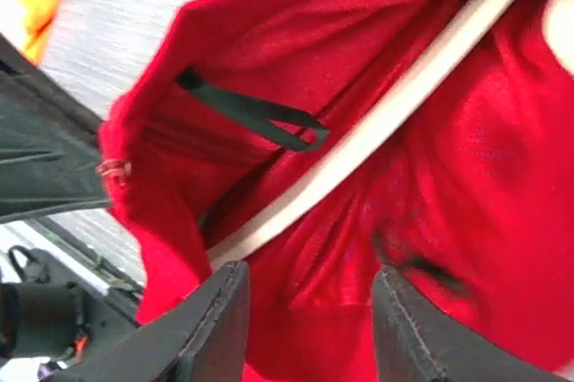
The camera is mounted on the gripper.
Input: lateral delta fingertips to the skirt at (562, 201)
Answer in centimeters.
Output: Close to 11.7 cm right.
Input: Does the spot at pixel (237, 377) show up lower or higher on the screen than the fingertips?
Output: In the photo, the spot at pixel (237, 377) appears lower than the fingertips.
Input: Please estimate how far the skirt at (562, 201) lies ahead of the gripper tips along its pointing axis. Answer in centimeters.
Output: Around 9.2 cm forward.
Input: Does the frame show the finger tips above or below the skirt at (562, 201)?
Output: In the frame, the finger tips are below the skirt at (562, 201).
